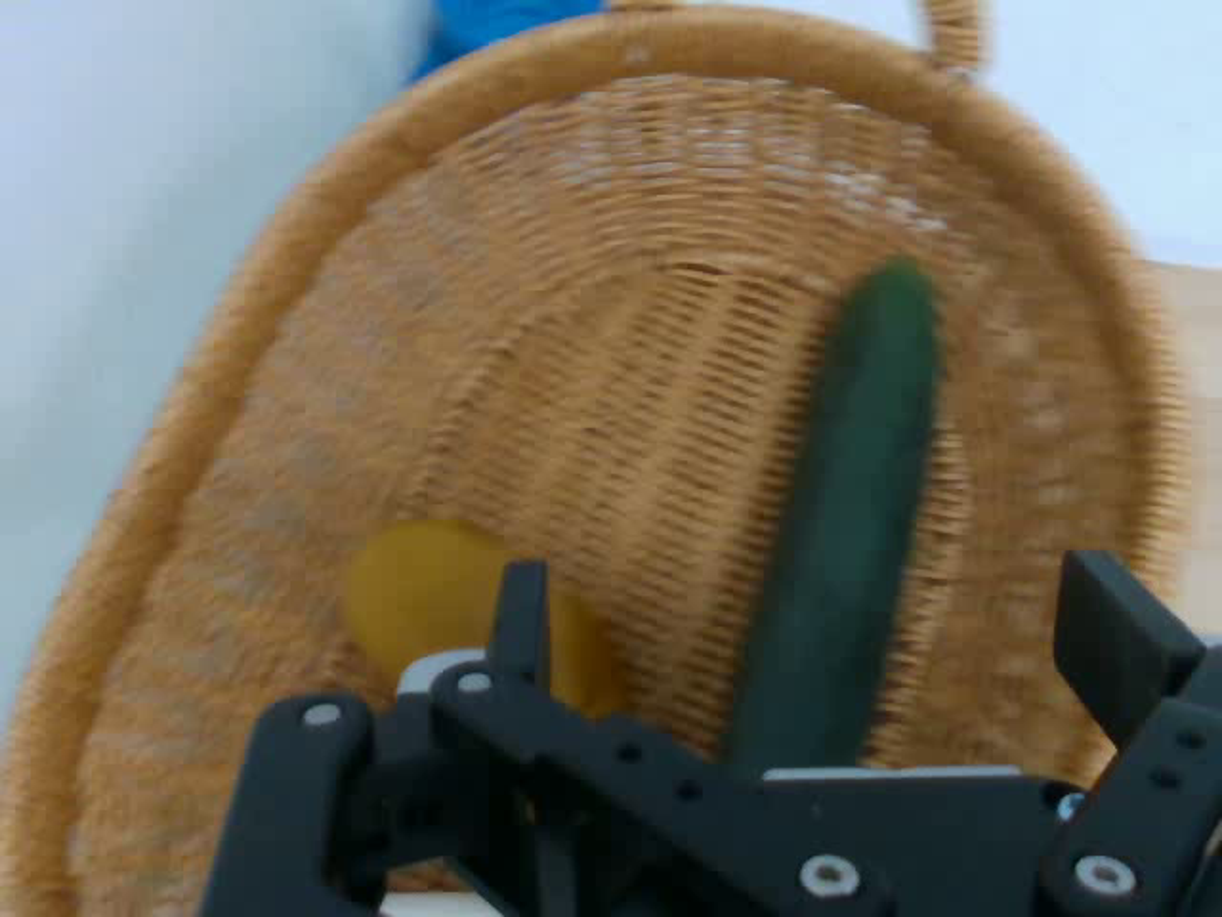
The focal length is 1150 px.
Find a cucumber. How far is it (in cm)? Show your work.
Pixel: (848, 518)
Opposite edges: (786, 508), (911, 540)
Size in pixels = √((911 - 786)² + (540 - 508)²) = 129 px
Real size ≈ 3.3 cm
Depth = focal length · real size / size in pixels = 1150 · 3.3 / 129 = 29.4 cm
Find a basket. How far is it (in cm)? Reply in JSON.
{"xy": [573, 342], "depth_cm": 38.3}
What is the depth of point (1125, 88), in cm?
39.0
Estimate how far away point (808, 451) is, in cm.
31.6
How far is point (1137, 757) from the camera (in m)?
0.110
